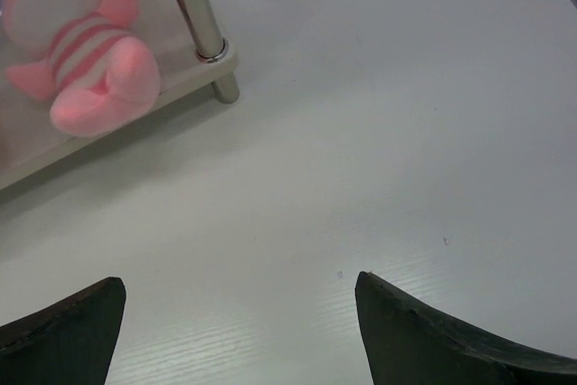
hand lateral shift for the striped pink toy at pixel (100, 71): Left 0.107 m
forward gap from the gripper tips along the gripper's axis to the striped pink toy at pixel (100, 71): 0.202 m
